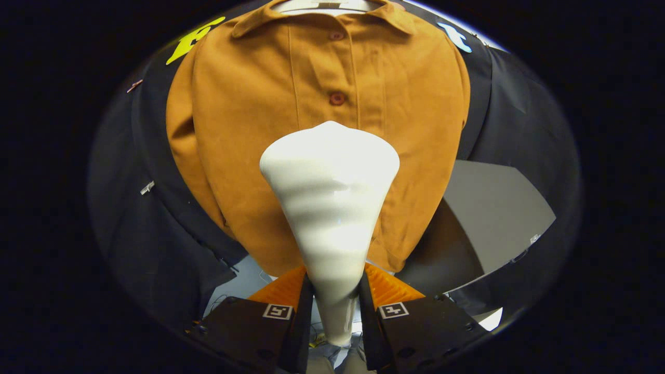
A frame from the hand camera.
**How far into the scene is the brown button-up shirt located at (x=249, y=119), counting from the camera in m? Number only.**
0.139

**Quick one: depth of the point at (x=279, y=81) in m? Number only.**
0.119

**Seen from the camera, which is farther off, the point at (x=437, y=214) or the point at (x=426, y=96)?**
point at (x=437, y=214)

**Check which of the point at (x=329, y=291) and the point at (x=420, y=153) is farther from the camera.**
point at (x=420, y=153)

**Find the depth of the point at (x=286, y=76). Answer in m. Number only.**
0.116

**How far away from the viewer does the point at (x=226, y=213) sit in m? Number only.**
0.207

